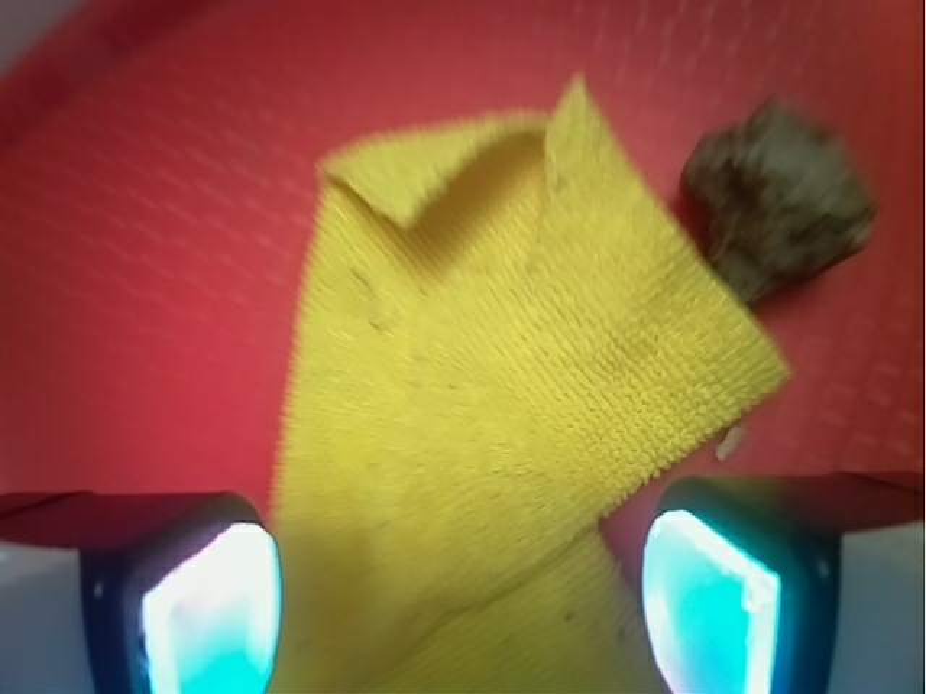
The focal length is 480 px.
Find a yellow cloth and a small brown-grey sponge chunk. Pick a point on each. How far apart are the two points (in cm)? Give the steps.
Yellow cloth: pixel (507, 420), depth: about 10.4 cm
Small brown-grey sponge chunk: pixel (777, 195), depth: about 8.0 cm
Gap in the image plane: about 6.2 cm
Depth gap = 10.4 - 8.0 = 2.4 cm
Total distance = sqrt(gap in the image plane^2 + depth gap^2) = sqrt(6.2^2 + 2.4^2) = 6.6 cm
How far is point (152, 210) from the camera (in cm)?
13.7
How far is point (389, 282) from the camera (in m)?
0.114
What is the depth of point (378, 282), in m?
0.115
